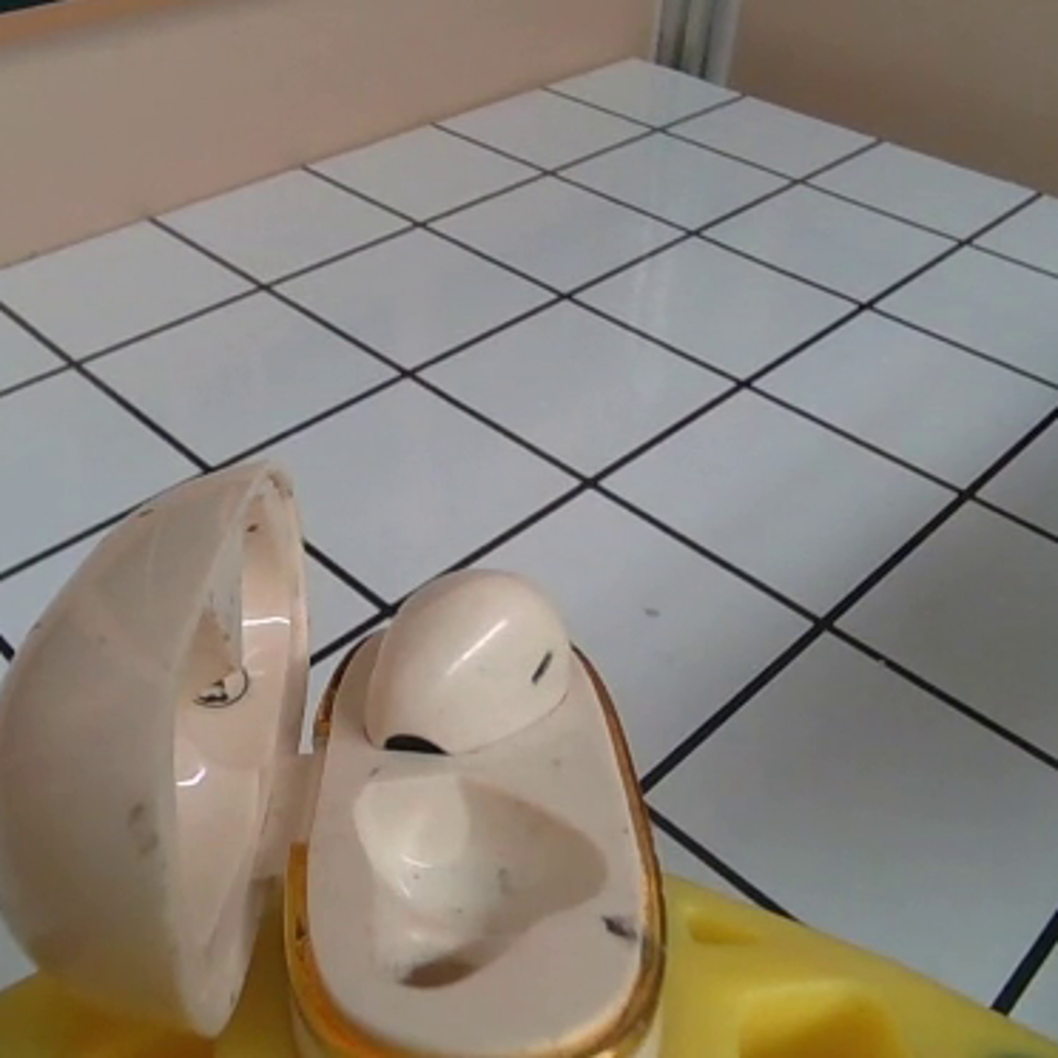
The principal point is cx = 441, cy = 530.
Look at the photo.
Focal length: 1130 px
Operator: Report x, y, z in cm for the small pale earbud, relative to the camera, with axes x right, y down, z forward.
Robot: (0.3, 1.0, 8.2)
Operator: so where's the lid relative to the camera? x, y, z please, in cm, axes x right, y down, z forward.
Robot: (-1.7, 1.4, 6.5)
